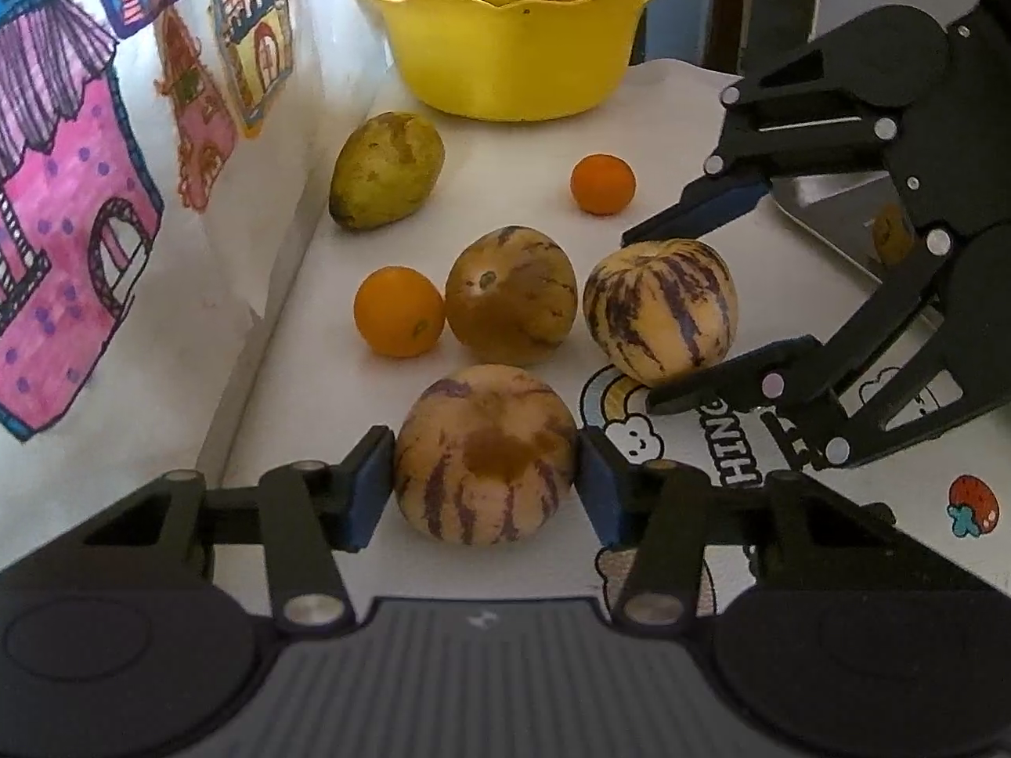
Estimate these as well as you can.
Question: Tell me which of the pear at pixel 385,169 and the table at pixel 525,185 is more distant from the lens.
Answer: The table.

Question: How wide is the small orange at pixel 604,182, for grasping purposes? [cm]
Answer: 3.5 centimeters.

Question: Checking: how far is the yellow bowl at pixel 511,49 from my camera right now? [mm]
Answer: 327 millimeters.

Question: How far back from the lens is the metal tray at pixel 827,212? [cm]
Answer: 29.2 centimeters.

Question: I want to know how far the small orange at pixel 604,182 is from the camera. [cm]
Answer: 28.6 centimeters.

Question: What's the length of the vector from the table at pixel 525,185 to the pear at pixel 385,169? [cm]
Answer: 8.7 centimeters.

